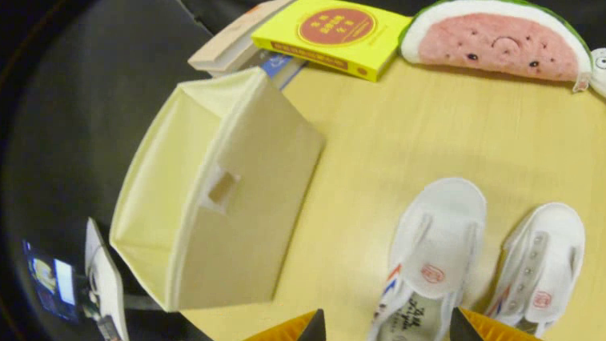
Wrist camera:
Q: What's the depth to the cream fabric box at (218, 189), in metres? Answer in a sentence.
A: The z-distance from the camera to the cream fabric box at (218, 189) is 0.223m.
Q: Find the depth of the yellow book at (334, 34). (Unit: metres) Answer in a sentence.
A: The z-distance from the camera to the yellow book at (334, 34) is 0.383m.
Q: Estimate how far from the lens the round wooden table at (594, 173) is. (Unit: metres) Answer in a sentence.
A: The distance between the lens and the round wooden table at (594, 173) is 0.161m.
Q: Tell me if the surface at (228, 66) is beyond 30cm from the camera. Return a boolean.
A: True
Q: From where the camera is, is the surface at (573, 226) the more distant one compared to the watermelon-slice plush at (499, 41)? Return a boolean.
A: False
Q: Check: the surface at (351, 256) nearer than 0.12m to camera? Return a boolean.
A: False
